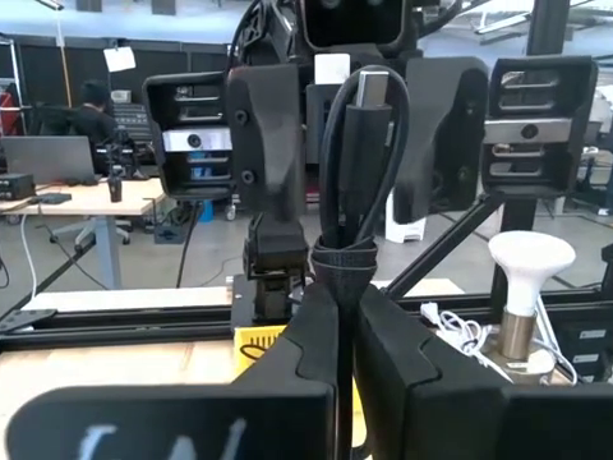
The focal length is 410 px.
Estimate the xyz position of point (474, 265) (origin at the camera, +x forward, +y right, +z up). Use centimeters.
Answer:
(320.0, 130.6, -27.4)

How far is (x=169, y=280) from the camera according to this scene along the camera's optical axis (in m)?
2.841

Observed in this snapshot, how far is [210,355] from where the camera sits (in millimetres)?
549

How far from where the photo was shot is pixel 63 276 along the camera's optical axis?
109.81 inches

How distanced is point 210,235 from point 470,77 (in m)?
3.840

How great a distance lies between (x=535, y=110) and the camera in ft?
0.548

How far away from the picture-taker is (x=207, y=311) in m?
0.636

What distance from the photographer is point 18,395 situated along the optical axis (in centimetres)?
46.4

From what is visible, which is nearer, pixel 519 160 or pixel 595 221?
pixel 519 160

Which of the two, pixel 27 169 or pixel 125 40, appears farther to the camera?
pixel 125 40

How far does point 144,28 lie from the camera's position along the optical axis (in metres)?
4.520

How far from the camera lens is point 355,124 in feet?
0.302

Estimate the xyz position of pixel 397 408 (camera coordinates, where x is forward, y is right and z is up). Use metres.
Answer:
(0.065, 0.014, -0.028)

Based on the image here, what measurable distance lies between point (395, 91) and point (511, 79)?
0.100 meters

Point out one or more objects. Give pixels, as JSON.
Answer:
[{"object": "black USB cable", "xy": [351, 166]}]

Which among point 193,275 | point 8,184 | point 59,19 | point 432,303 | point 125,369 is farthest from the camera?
point 59,19

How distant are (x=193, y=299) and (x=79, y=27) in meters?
4.841

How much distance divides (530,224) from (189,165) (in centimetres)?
55.2
